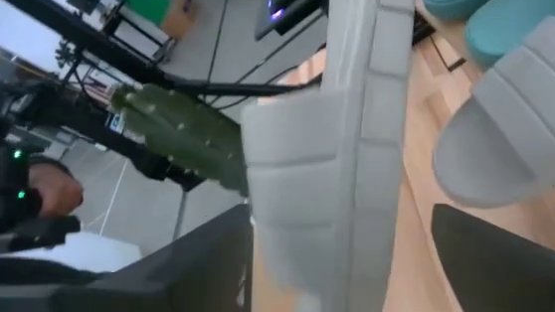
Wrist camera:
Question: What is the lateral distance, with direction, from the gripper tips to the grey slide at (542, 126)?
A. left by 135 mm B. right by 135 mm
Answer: B. right by 135 mm

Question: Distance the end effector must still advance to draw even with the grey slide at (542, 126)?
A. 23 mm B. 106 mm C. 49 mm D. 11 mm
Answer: B. 106 mm

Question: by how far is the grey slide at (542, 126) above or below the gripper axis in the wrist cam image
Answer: up by 2 mm

